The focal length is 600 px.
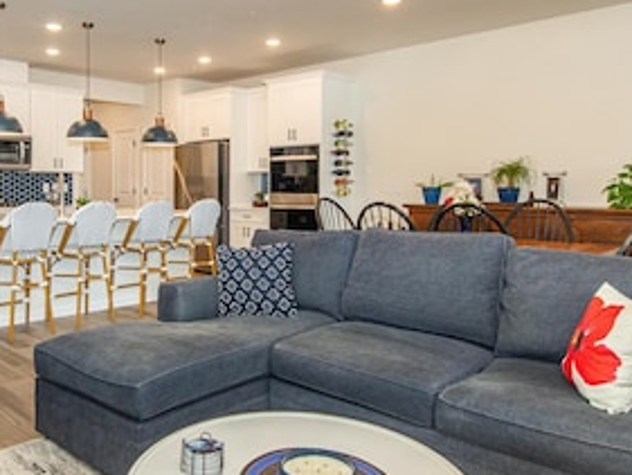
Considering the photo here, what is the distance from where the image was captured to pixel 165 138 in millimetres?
5936

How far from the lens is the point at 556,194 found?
563cm

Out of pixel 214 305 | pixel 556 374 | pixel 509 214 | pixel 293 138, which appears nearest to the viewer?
pixel 556 374

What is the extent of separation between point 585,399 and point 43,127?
6521 millimetres

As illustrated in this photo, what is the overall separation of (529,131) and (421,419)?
417 cm

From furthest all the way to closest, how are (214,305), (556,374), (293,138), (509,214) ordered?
(293,138), (509,214), (214,305), (556,374)

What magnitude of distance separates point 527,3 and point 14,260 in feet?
15.3

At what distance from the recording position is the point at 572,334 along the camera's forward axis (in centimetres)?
261

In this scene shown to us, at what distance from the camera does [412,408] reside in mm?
2394

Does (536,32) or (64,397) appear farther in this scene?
(536,32)

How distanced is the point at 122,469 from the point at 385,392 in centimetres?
106

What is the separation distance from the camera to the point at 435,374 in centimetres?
246

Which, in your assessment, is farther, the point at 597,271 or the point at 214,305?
the point at 214,305

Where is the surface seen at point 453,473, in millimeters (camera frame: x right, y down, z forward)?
(342, 612, 1722)

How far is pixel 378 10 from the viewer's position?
5.16m

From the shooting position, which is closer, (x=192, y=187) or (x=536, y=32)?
(x=536, y=32)

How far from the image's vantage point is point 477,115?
6.16 m

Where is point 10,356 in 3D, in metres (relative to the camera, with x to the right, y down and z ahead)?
(-2.12, 0.82, 3.98)

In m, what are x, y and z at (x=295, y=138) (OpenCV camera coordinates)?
(-0.27, -1.14, 6.81)

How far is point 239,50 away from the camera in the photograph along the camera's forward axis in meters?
6.54

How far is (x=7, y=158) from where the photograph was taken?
6538 millimetres

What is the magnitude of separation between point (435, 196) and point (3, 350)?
12.7ft

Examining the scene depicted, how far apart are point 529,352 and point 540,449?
2.19ft
